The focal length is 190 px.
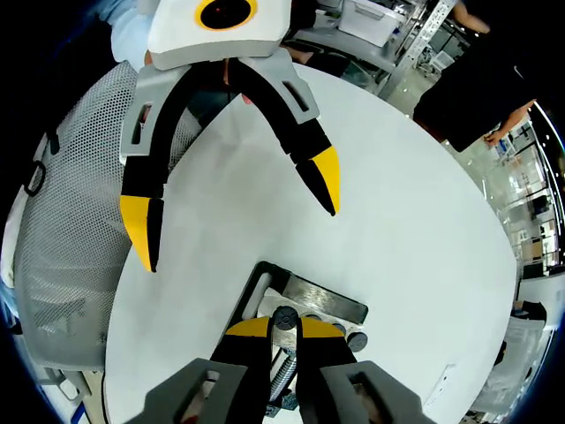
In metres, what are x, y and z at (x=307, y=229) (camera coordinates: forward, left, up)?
(0.207, -0.025, -0.005)

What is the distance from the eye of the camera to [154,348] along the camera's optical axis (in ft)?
0.491

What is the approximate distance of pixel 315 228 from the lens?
20.8cm

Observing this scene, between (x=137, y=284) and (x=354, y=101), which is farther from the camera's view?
(x=354, y=101)

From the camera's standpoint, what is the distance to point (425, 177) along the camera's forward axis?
0.837 ft

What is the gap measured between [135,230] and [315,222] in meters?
0.176

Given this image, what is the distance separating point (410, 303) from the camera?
0.202m

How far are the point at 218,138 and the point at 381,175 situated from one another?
23.5cm

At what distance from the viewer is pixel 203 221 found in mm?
194

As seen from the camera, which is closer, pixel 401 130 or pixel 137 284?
pixel 137 284

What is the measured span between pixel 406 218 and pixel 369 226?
2.79 inches

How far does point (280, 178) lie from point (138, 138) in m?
0.166

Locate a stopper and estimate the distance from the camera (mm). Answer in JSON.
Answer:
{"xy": [283, 316], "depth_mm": 113}

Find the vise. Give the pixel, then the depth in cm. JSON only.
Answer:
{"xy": [329, 299], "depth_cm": 14.9}

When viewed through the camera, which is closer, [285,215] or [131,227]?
[131,227]

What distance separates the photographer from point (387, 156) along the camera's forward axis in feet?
0.821

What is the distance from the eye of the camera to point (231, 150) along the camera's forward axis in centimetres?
21.8

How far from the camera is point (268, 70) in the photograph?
0.078m

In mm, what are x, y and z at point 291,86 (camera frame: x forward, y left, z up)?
(87, -4, 81)
